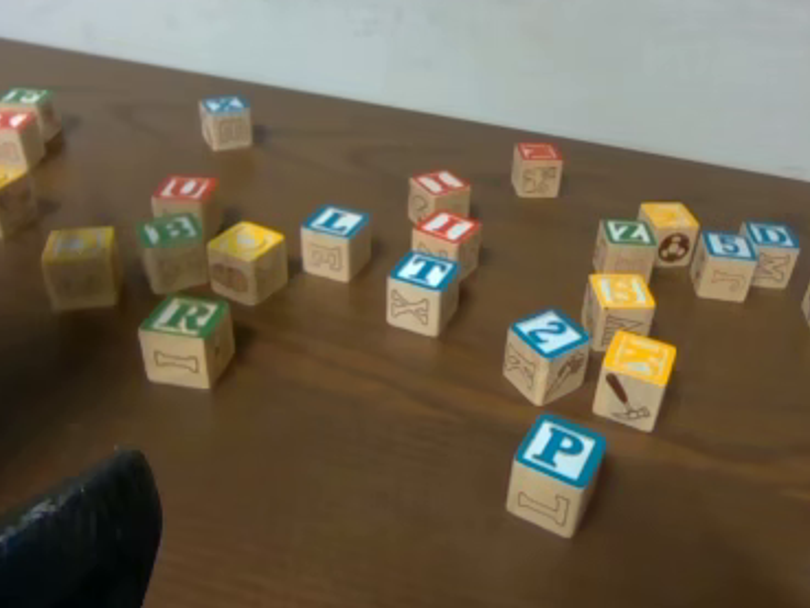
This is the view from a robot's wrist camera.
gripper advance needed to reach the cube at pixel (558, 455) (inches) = 5.8
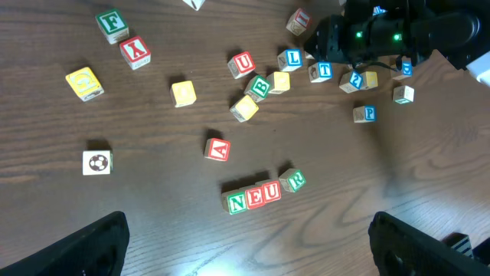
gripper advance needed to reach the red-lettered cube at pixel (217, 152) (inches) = 10.1
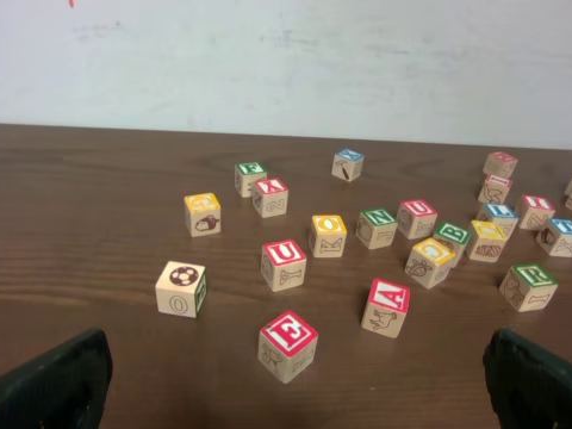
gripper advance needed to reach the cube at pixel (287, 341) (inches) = 4.9
